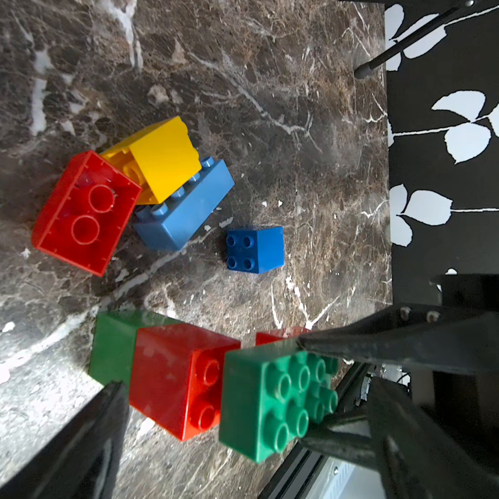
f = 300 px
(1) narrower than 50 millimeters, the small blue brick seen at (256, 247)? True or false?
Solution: True.
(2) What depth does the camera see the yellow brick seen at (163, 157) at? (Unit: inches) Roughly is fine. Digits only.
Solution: 6
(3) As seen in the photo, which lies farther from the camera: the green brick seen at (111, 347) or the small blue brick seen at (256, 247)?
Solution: small blue brick
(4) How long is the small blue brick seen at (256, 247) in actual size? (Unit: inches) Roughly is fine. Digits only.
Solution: 2
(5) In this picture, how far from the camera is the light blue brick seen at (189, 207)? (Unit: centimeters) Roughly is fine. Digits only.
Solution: 18
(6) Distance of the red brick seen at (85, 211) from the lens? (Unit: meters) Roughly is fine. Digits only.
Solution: 0.14
